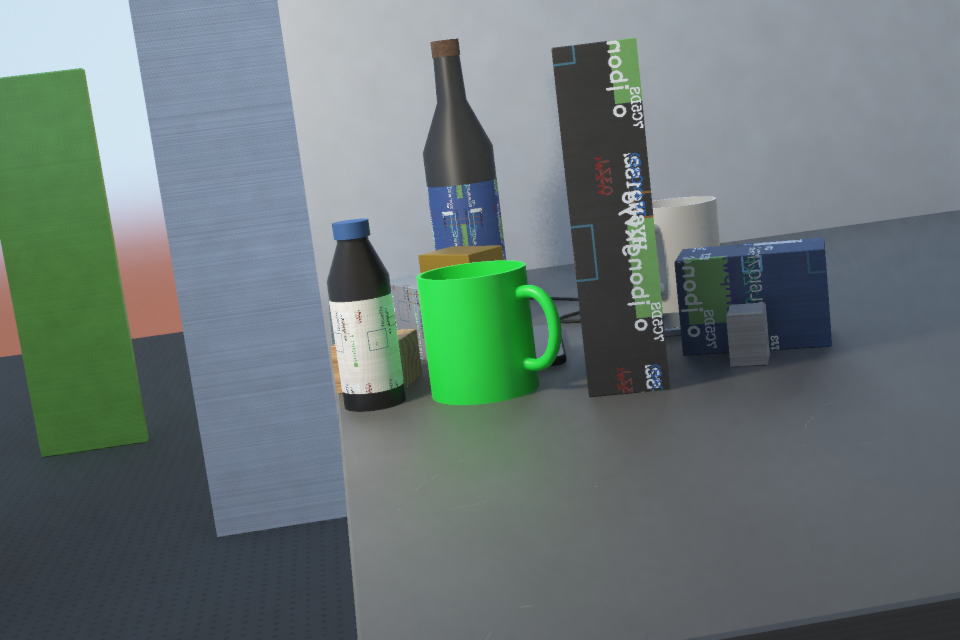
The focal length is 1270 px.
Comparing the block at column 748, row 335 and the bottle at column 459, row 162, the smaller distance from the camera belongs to the block.
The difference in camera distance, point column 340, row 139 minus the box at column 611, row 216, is sixty-nine centimetres.
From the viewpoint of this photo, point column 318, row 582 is two hundred forty-six centimetres away.
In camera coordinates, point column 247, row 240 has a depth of two hundred sixty-nine centimetres.
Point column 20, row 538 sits two hundred ninety-six centimetres from the camera.
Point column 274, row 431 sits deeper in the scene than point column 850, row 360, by one hundred seventy-five centimetres.
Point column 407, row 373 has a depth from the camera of one hundred eleven centimetres.
